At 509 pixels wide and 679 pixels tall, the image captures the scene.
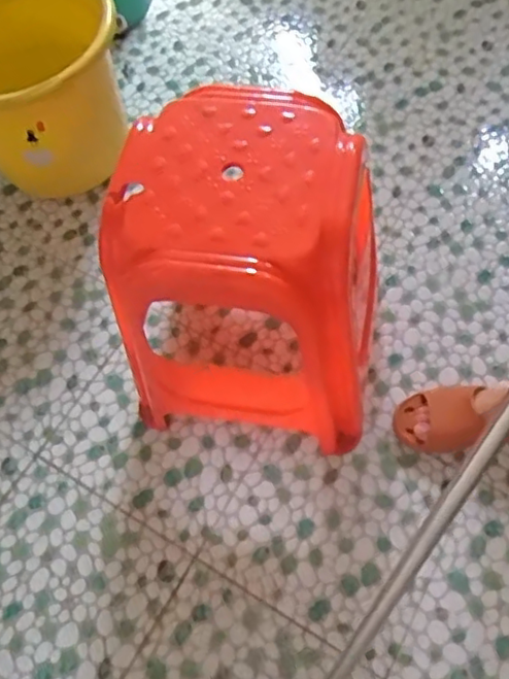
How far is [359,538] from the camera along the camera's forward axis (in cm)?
96.1

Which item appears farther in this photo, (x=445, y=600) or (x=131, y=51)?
(x=131, y=51)

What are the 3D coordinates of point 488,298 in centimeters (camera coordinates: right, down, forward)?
(40.1, -7.1, 110.2)

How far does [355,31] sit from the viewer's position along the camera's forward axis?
142.4 centimetres

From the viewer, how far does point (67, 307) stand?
1.171m

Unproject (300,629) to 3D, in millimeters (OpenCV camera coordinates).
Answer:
(64, 392, 921)

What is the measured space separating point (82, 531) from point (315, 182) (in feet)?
2.087

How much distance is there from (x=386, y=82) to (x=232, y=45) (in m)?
0.361

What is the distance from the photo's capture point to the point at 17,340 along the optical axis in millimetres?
1151

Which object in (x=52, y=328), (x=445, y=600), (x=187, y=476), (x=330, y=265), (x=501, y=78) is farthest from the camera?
(x=501, y=78)

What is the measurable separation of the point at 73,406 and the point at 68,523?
18.4cm

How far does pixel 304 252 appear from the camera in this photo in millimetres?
665

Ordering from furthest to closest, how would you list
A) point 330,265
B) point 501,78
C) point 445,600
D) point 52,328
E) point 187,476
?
point 501,78 > point 52,328 > point 187,476 > point 445,600 > point 330,265

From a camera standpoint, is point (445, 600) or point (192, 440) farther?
point (192, 440)

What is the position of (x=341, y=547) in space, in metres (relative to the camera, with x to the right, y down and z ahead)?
(0.126, 0.297, 0.959)

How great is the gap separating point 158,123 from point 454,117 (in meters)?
0.763

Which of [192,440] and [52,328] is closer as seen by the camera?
[192,440]

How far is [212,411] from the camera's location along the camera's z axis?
93.9 cm

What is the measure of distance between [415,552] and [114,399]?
636 millimetres

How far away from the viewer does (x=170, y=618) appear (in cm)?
93.9

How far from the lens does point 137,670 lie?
0.919 meters

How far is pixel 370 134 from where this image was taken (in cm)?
127.5

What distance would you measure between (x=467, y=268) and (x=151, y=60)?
32.93 inches
